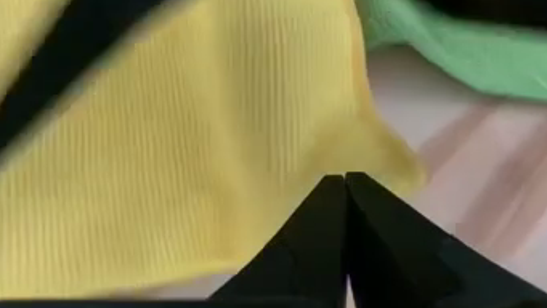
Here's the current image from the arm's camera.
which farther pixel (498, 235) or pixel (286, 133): Pixel (498, 235).
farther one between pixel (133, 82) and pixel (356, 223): Pixel (133, 82).
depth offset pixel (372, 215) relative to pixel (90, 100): -9.0 cm.
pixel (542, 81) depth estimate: 24.2 cm.
